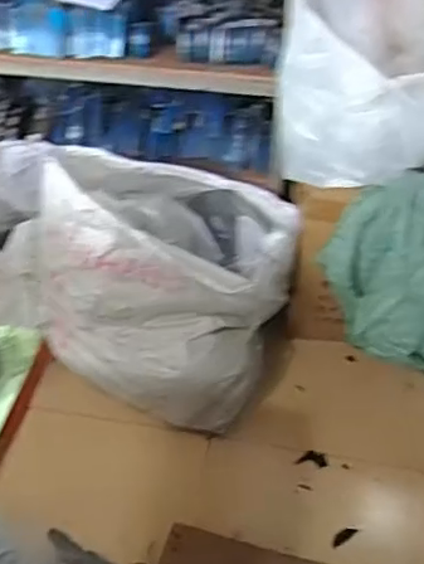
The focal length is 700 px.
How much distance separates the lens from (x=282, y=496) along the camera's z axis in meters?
1.703

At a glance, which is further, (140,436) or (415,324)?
(140,436)

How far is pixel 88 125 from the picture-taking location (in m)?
1.925

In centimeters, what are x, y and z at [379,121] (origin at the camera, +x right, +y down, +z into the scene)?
(33.3, -31.9, 146.0)

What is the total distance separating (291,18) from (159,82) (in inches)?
21.73

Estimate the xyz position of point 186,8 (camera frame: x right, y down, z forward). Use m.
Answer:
(-0.065, -0.670, 1.771)

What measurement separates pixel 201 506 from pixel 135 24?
1185 mm

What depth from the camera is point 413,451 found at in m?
2.023

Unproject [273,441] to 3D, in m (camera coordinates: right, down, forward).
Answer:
(0.156, 0.408, 1.790)

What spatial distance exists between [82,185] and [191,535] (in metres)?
0.804

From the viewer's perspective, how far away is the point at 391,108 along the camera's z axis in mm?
1427

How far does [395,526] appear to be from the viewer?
5.393 feet

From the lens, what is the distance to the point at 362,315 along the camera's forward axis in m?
1.699

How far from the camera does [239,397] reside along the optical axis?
5.953 feet

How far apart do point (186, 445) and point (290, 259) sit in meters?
0.547

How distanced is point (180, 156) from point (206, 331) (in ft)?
1.835

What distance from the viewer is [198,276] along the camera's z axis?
167.0cm

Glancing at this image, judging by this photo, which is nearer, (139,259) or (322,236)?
(139,259)

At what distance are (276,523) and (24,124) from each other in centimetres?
125.7

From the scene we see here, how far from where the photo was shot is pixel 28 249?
1.904 meters

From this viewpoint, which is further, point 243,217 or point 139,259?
point 243,217
